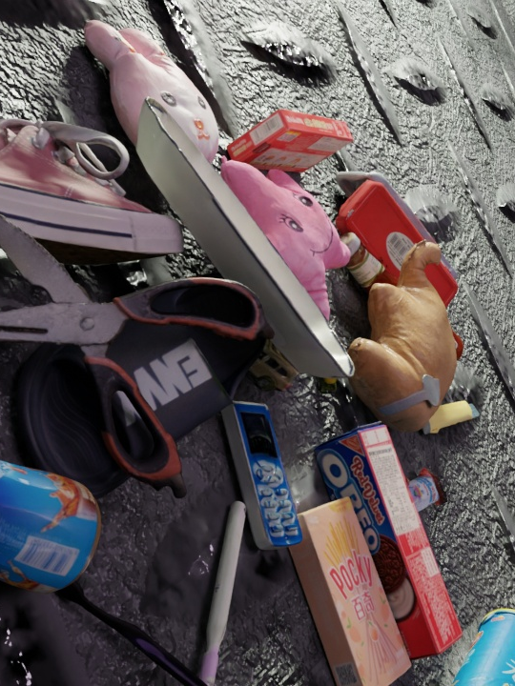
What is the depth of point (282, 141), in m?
0.928
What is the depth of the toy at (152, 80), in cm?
78.1
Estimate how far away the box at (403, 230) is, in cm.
108.5
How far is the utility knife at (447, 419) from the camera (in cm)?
107.4
